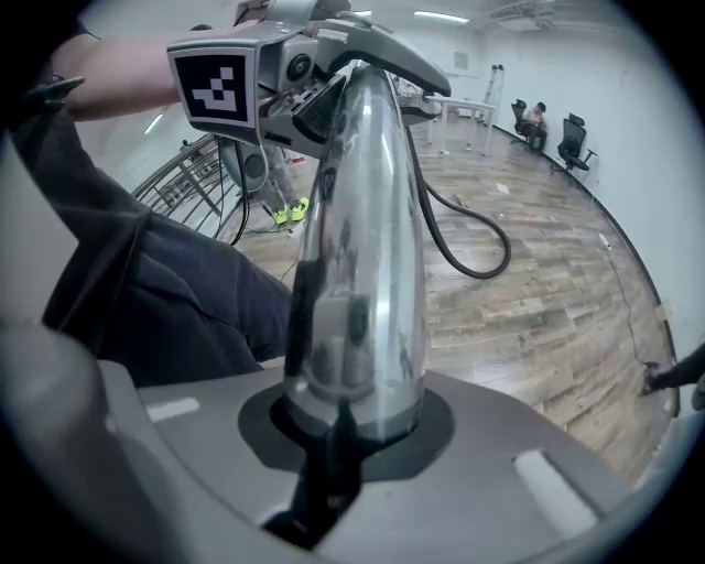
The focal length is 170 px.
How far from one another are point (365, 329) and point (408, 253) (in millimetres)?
38

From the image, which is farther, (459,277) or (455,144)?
(455,144)

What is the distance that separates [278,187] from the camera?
1267 mm

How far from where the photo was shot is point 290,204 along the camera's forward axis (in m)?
1.40

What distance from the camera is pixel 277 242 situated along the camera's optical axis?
1333 millimetres

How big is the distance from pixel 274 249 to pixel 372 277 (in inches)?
55.21

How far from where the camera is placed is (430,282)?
0.92 m

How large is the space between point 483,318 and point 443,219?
782 millimetres

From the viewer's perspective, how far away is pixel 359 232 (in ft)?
0.23

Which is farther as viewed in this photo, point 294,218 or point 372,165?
point 294,218

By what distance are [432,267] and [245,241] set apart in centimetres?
163.7

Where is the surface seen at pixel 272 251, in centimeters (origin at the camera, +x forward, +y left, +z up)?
(128.6, 65.3, 21.0)

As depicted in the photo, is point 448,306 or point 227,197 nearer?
point 448,306

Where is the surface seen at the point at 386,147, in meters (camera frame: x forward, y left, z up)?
(0.070, -0.017, 0.065)

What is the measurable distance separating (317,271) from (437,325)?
88.1 cm

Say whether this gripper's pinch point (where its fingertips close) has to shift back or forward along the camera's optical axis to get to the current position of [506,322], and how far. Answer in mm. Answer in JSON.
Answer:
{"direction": "forward", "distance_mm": 598}

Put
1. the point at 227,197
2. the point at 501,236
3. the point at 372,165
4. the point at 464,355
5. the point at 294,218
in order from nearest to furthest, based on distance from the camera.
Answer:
the point at 372,165
the point at 464,355
the point at 501,236
the point at 294,218
the point at 227,197

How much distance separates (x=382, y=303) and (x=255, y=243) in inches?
64.37

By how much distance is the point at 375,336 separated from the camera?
6.9 cm

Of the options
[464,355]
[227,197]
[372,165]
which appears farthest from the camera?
[227,197]

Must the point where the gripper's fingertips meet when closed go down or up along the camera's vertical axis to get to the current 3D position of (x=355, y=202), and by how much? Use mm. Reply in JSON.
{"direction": "up", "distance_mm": 86}

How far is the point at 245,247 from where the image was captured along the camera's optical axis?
1.40 m

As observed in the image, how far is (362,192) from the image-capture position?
7.0 centimetres

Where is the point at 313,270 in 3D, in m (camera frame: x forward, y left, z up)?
(0.073, 0.017, 0.003)

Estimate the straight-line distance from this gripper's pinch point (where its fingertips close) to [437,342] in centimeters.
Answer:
81.2

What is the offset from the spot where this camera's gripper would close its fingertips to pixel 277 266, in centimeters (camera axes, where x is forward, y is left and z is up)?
(108.2, 55.7, 13.8)

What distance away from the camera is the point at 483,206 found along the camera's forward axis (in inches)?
46.65
